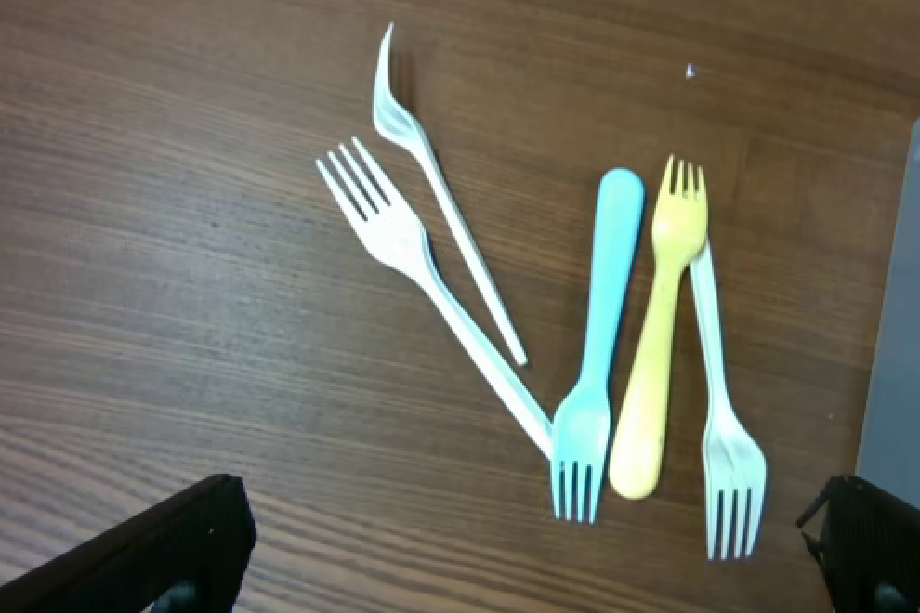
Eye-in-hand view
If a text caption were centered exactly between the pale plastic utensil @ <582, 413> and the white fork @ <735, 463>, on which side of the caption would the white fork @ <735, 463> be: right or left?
Right
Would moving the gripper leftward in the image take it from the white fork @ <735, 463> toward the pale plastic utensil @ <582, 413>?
Yes
